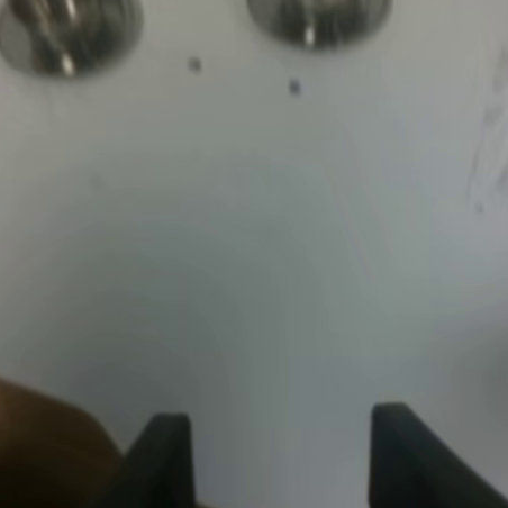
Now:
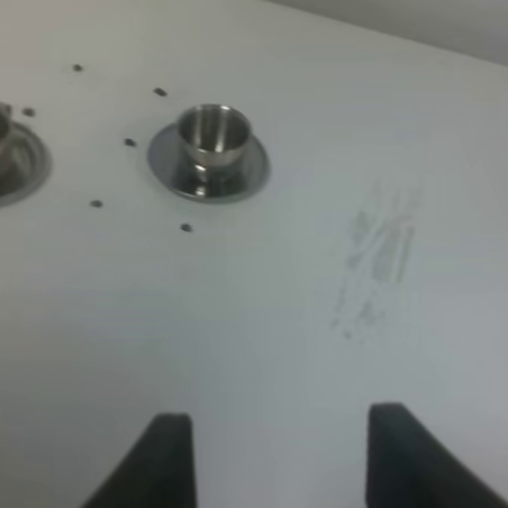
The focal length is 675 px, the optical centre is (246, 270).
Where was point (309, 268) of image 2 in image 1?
[438, 129]
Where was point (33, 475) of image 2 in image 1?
[160, 376]
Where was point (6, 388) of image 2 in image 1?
[125, 287]
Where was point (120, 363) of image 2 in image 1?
[233, 257]
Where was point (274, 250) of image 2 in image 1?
[397, 108]
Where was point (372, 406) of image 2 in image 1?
[504, 297]
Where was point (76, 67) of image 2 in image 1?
out of view
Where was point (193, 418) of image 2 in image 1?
[310, 315]
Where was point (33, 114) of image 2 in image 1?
out of view
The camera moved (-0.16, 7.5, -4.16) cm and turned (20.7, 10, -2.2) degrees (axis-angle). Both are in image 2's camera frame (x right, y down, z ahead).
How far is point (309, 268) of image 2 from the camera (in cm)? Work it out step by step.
In image 1: (438, 129)
Lens distortion: small
Without the rotation = (438, 129) rotated by (-20.7, -10, 2.2) degrees = (314, 382)
Parallax in y = 382 - 268 = 114 px
Pixels from centre = 382 - 270 = 112 px
Depth = (focal length · move down - pixels from centre · move ahead) / parallax = (675 · 7.5 - 112 · (-4.16)) / 114 = (5062.5 - (-465.92)) / 114 = 5528.42 / 114 = 48.5 cm
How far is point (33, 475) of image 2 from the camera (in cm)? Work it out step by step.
In image 1: (160, 376)
Lens distortion: small
Without the rotation = (160, 376) rotated by (-20.7, -10, 2.2) degrees = (4, 659)
Parallax in y = 659 - 475 = 184 px
Pixels from centre = 659 - 270 = 389 px
Depth = (focal length · move down - pixels from centre · move ahead) / parallax = (675 · 7.5 - 389 · (-4.16)) / 184 = (5062.5 - (-1618.24)) / 184 = 6680.74 / 184 = 36.3 cm
